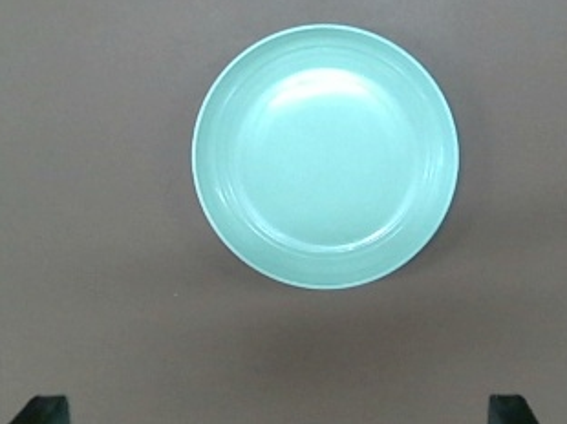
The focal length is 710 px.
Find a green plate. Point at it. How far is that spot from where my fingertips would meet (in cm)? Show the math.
Where the fingertips would meet: at (281, 411), depth: about 16.4 cm
Green plate: at (326, 139), depth: about 54.2 cm
Ahead = object depth - fingertip depth = 54.2 - 16.4 = 37.8 cm
Right of the fingertips: about 1.1 cm
Down from the fingertips: about -6.5 cm
Total distance = sqrt(ahead^2 + right^2 + down^2) = sqrt(37.8^2 + 1.1^2 + (-6.5)^2) = 38.4 cm
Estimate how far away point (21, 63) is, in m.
0.556
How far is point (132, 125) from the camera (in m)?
0.556
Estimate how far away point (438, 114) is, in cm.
52.7
